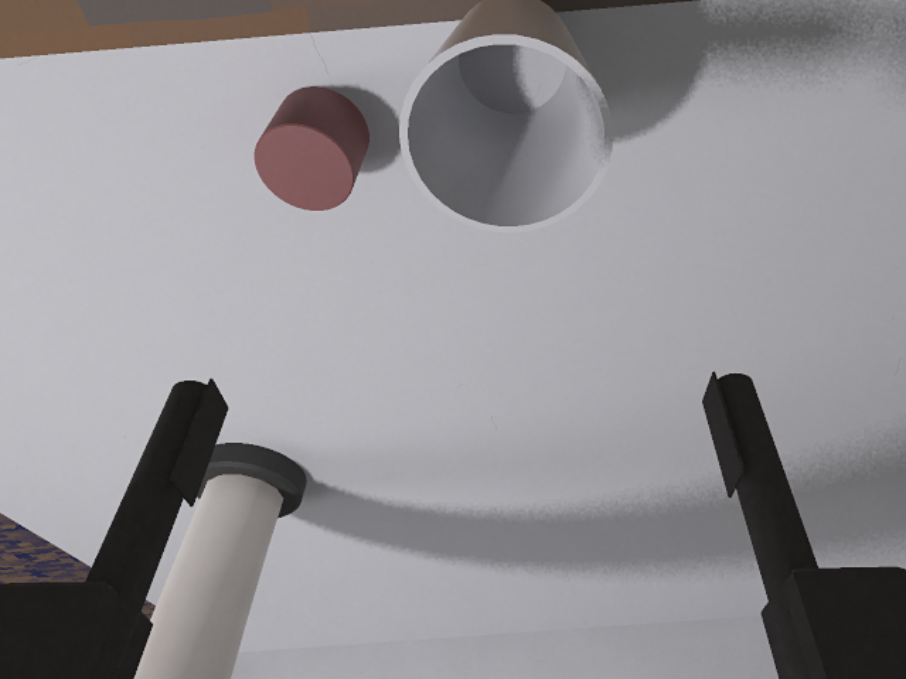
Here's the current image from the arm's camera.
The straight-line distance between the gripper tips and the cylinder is eighteen centimetres.
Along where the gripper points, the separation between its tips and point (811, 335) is eighteen centimetres.
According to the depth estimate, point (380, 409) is forty-six centimetres from the camera.
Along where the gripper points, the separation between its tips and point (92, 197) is twenty centimetres.
